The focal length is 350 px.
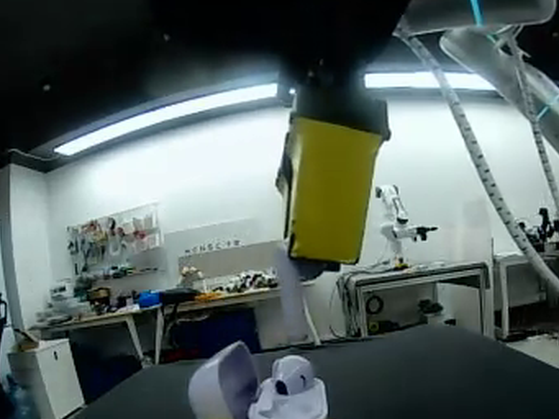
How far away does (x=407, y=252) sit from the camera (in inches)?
116.21

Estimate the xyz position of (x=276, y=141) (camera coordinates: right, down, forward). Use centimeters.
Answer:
(-3.5, -66.8, 333.8)

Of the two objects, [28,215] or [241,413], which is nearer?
[241,413]

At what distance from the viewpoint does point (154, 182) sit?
337.0cm

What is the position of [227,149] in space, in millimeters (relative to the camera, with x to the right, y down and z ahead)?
(-510, -603, 3368)

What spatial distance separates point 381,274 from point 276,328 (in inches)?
44.84

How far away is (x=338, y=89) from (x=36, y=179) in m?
4.363

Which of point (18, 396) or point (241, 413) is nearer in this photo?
point (241, 413)

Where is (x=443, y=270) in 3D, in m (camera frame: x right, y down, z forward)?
(1.117, 0.377, 2.150)

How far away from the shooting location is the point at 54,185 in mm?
3515

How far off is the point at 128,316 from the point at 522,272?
3.698m

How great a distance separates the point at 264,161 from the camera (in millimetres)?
3303

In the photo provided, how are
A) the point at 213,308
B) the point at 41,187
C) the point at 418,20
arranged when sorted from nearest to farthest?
1. the point at 418,20
2. the point at 213,308
3. the point at 41,187

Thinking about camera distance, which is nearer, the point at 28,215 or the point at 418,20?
the point at 418,20

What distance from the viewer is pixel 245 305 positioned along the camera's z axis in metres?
2.955

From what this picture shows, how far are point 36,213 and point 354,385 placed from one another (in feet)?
13.250

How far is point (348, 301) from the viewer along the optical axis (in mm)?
2483

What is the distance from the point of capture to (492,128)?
3172 millimetres

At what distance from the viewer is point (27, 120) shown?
3.124 m

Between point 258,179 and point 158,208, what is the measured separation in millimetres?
1025

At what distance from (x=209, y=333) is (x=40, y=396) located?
1525 millimetres

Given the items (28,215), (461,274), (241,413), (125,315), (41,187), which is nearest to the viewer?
(241,413)

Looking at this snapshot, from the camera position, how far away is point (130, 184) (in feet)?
11.146
